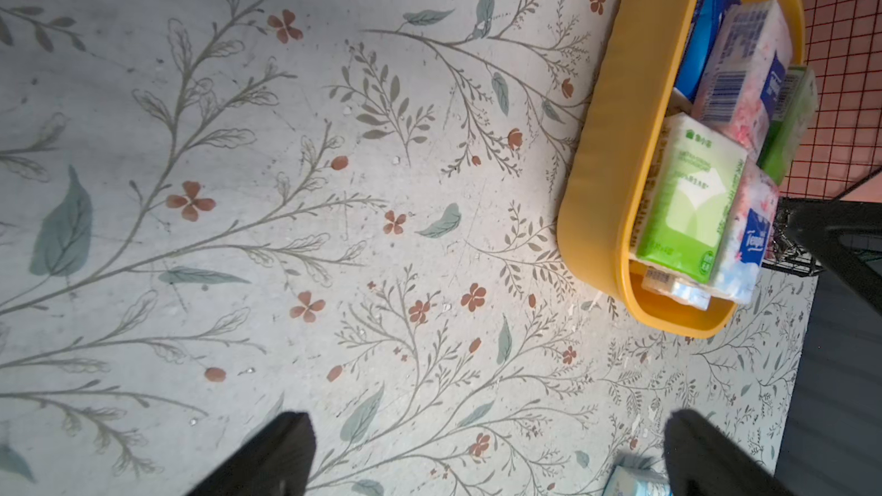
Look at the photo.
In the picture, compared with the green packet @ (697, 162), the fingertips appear lower.
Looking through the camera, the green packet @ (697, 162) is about 18.8 cm away.
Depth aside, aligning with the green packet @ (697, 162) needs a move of 10.7 cm to the right and 2.6 cm up.
